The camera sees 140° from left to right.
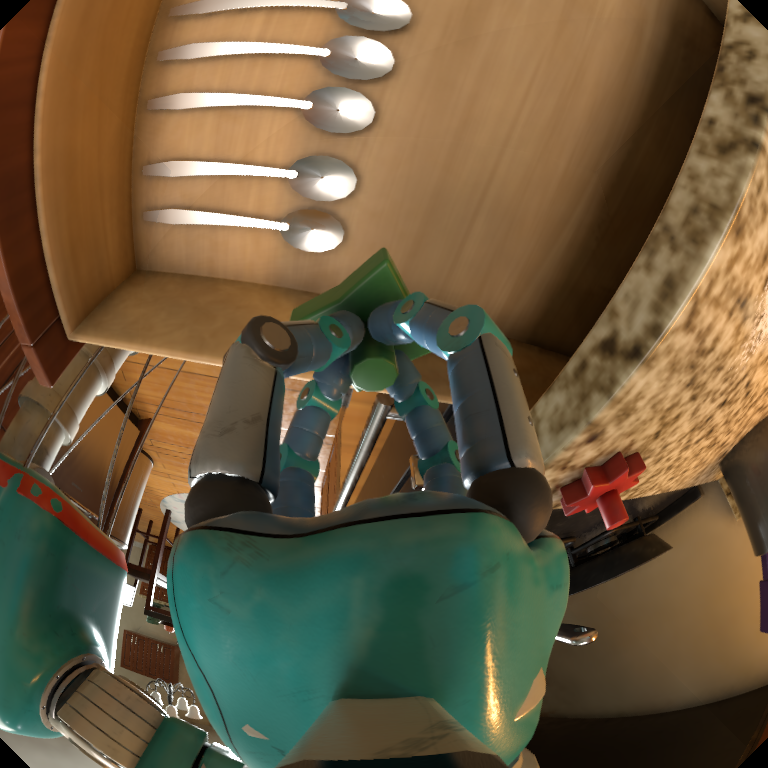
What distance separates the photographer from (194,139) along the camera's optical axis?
0.166 meters

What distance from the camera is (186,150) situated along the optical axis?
17.1cm

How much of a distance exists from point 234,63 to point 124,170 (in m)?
0.128

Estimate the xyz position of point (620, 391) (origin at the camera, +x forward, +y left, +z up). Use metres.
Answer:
(0.119, -0.112, -0.004)

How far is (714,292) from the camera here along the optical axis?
79 millimetres

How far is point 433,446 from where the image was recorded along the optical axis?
11.5cm

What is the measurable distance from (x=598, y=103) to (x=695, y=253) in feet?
0.695

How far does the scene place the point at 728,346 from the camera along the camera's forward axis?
0.102m

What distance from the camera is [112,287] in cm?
20.2

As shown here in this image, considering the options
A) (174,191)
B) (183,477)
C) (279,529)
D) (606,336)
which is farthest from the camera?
(183,477)

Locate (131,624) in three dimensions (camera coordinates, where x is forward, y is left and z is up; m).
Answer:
(2.580, 3.746, -3.568)

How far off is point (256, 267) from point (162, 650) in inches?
204.39

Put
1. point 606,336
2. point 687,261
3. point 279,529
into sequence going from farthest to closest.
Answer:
point 606,336, point 687,261, point 279,529

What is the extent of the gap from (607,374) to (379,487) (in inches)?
16.88

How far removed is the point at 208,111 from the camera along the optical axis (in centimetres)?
15.2

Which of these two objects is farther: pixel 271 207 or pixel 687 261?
pixel 271 207

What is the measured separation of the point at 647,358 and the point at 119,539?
2.261 meters

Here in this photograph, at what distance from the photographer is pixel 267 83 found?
14.6 centimetres

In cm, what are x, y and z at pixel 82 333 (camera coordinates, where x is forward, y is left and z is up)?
(16.2, 23.3, 3.9)

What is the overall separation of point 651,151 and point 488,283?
24.1 centimetres

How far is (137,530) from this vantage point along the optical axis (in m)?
2.265

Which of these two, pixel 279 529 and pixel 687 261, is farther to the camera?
pixel 687 261

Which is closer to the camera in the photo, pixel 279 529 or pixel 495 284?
pixel 279 529
